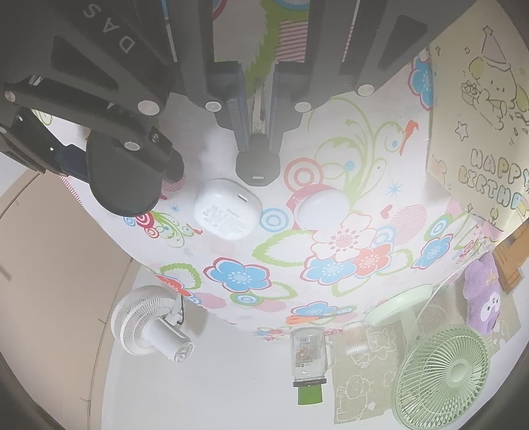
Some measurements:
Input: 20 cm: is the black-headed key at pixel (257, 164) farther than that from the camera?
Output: No.
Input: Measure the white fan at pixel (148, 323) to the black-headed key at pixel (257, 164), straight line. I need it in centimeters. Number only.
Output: 65.3
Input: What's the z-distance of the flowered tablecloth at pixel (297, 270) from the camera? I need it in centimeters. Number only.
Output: 22.5
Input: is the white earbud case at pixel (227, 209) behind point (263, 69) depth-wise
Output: Yes.
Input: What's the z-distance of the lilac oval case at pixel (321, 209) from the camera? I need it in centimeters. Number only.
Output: 15.6
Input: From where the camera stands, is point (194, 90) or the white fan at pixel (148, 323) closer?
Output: point (194, 90)
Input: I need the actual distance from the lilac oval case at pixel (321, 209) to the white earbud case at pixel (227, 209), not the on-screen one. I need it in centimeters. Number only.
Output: 7.3
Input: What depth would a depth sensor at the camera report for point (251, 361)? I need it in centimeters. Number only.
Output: 47.3
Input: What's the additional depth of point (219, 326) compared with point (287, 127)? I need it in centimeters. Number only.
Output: 52.3
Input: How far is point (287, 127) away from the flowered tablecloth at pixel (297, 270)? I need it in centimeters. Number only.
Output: 17.9
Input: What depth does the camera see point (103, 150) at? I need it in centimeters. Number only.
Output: 9.2
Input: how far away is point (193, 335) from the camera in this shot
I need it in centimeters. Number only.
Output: 61.5
